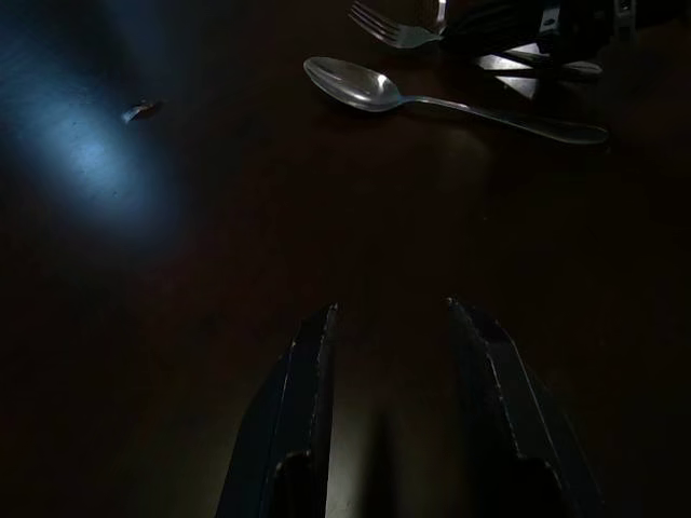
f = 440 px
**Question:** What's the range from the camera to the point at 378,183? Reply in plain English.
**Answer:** Somewhere near 24.4 cm.

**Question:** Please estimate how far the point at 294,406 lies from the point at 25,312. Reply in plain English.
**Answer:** Just about 17.9 cm.

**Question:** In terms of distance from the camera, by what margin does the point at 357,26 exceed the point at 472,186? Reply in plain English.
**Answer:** About 8.9 cm.

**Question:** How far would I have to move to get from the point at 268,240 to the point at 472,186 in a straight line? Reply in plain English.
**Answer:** ~11.3 cm

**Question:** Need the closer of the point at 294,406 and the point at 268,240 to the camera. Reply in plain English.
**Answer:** The point at 294,406 is in front.

